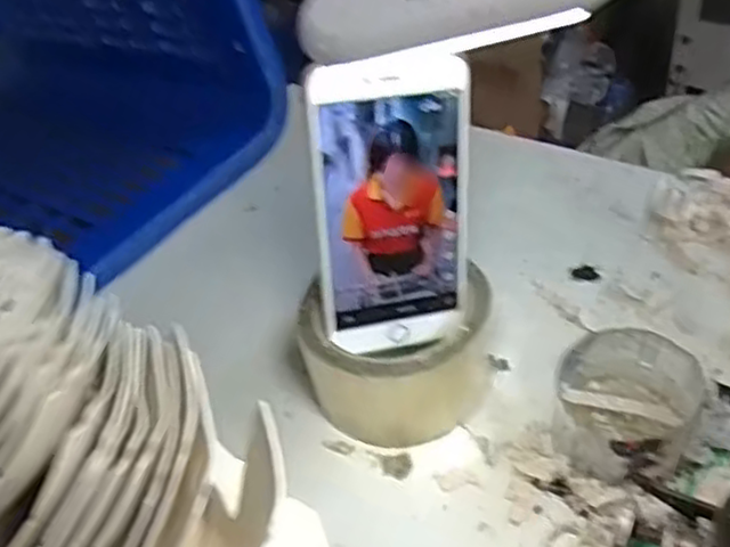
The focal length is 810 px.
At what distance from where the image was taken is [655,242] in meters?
0.518

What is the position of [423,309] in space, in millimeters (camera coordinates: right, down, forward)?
(31, 19, 434)

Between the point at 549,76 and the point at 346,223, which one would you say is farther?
the point at 549,76

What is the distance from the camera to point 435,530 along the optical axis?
0.401 m

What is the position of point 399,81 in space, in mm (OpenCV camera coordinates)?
(16, -88, 374)

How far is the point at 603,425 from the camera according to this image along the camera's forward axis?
400 millimetres

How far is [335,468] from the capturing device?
43.2 cm

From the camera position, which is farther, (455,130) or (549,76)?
(549,76)

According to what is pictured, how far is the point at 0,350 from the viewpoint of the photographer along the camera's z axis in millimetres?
289

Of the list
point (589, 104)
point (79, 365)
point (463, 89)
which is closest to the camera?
point (79, 365)

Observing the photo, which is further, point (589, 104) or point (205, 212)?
point (589, 104)

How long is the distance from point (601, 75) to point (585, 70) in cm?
3.4

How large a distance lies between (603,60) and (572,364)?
133.4 cm

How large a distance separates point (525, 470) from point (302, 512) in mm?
116

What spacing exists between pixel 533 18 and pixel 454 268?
0.255m

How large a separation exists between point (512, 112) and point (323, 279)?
1.282 metres

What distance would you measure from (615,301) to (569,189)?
10.5cm

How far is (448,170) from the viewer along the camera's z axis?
0.399 m

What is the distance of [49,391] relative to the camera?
274 mm

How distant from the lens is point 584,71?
162.2 cm

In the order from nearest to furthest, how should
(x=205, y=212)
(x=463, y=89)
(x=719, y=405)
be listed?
(x=463, y=89)
(x=719, y=405)
(x=205, y=212)

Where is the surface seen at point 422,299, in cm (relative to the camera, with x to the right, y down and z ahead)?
(3.1, 1.4, 43.1)

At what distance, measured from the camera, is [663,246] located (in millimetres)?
514
